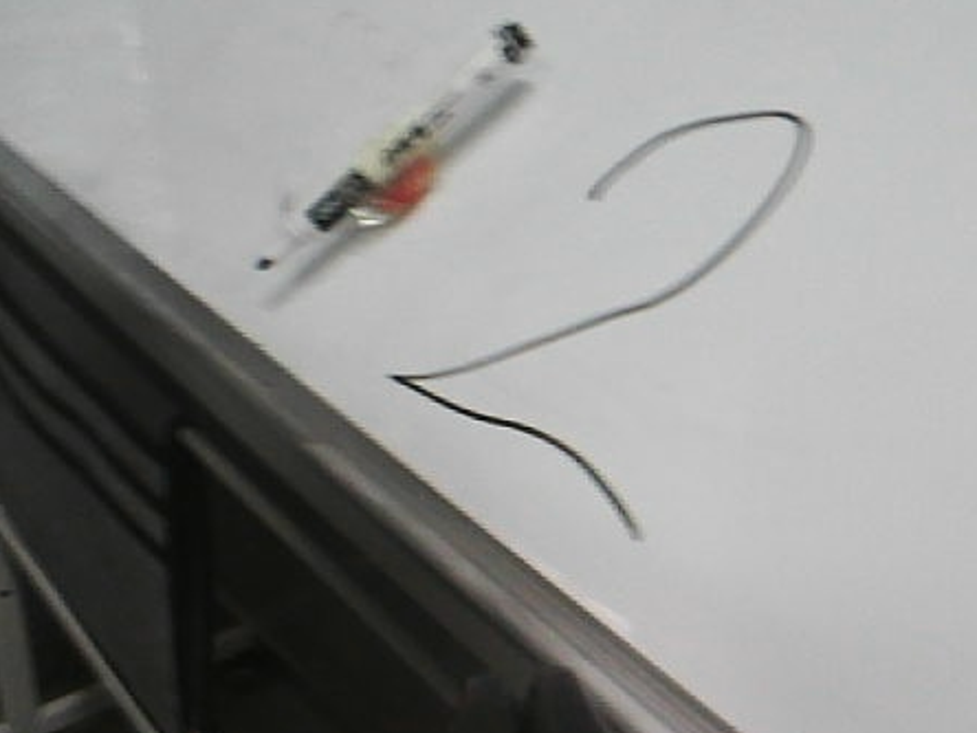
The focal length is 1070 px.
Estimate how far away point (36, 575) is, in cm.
100.6
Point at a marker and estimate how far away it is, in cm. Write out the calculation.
Location: (476, 86)
Opposite edges: (271, 267), (530, 35)
Span in pixels = √((530 - 271)² + (267 - 35)²) = 348 px
Actual span ≈ 14.6 cm
Distance from the camera = focal length × actual span / span in pixels = 1070 × 14.6 / 348 = 44.9 cm
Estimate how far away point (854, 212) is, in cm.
32.8
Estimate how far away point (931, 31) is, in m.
0.338
